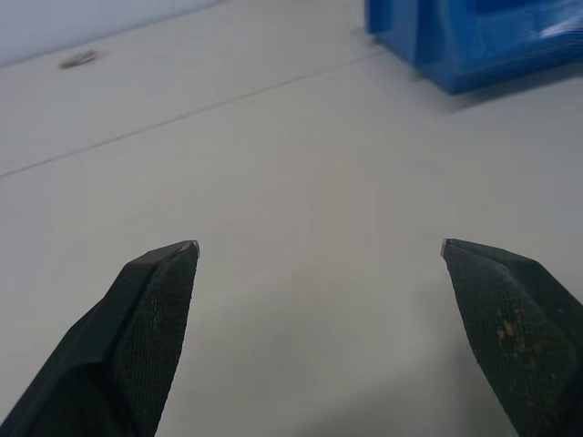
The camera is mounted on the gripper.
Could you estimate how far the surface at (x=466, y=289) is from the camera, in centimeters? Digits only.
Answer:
9.0
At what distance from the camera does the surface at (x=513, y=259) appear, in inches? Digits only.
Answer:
3.0
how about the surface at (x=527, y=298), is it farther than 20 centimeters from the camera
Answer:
No.
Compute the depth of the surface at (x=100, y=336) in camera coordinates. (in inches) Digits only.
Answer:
2.4
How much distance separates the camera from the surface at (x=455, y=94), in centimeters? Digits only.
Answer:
22.7
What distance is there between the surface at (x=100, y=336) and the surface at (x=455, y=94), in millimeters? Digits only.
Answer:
238
